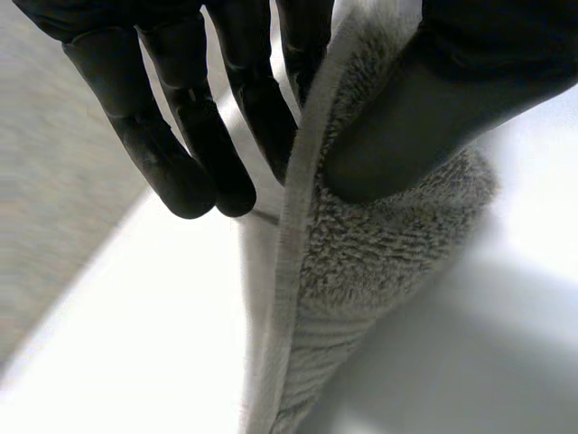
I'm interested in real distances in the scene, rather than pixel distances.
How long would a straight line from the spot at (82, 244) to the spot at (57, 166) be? around 14.1 cm
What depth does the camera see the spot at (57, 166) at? around 59.3 cm
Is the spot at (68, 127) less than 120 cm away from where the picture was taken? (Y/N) Y
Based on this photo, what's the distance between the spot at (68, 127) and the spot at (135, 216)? around 18.5 cm
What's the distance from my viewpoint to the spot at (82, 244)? around 63.1 cm
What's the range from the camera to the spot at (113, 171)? around 63.9 cm
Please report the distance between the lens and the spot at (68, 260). around 62.3 cm
